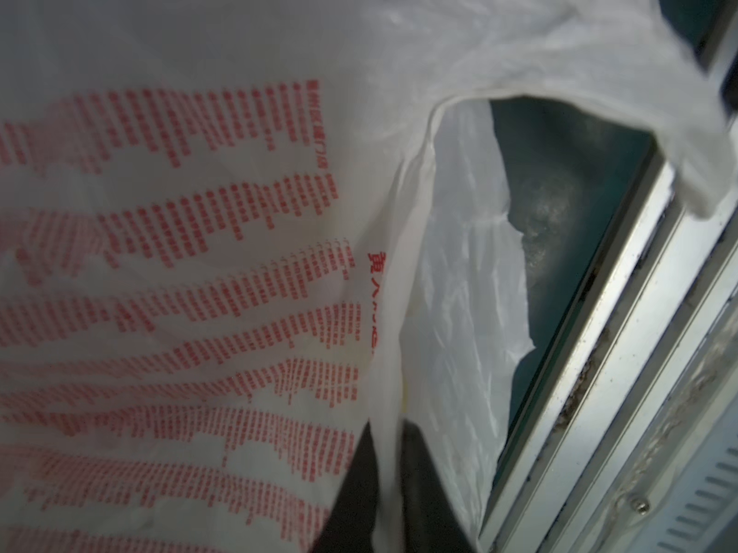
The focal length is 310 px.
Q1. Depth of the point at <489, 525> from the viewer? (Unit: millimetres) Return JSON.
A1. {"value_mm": 223}

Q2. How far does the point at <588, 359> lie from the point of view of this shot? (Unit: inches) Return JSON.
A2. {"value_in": 6.7}

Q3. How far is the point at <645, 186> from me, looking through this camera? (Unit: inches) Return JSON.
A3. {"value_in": 5.4}

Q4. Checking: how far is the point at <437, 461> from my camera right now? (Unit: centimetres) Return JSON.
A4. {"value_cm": 16.1}

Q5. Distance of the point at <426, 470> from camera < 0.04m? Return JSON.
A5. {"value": false}

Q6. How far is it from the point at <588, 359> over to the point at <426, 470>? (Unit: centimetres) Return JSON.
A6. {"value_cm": 14.9}

